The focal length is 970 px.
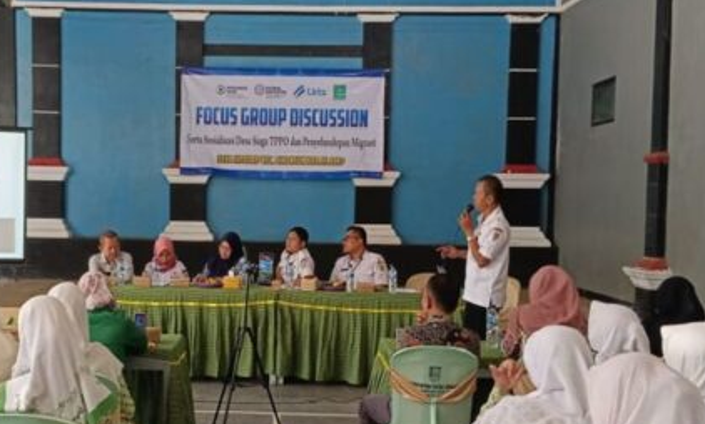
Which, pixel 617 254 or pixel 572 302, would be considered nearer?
pixel 572 302

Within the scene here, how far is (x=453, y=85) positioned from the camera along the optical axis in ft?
34.3

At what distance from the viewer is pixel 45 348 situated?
295cm

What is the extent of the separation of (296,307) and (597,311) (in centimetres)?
390

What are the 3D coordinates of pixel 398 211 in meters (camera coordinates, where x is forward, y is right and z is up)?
(10.43, 0.47, 0.00)

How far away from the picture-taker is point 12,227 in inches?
267

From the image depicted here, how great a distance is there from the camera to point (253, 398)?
6.91 meters

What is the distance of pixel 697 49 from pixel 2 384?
590cm

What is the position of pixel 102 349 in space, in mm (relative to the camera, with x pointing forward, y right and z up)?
(3503, -920, -507)

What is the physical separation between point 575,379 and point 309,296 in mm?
4261

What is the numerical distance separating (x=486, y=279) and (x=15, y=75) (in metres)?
6.35

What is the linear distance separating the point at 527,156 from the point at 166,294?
4893 mm

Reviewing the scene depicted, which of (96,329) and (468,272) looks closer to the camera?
(96,329)

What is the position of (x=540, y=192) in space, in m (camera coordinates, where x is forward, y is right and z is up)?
(10.51, 1.95, 0.19)

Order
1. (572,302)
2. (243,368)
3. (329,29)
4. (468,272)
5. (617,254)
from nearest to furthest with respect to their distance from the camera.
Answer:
(572,302), (468,272), (243,368), (617,254), (329,29)

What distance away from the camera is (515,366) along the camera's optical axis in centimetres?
370

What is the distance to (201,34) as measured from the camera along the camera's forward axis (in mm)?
10269

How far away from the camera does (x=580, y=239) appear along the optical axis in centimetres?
976

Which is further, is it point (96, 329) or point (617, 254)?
point (617, 254)

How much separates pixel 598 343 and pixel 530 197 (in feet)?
23.2

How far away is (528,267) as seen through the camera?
10518mm

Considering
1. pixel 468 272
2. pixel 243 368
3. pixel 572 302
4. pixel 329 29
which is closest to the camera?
pixel 572 302

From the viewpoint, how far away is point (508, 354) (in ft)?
15.4
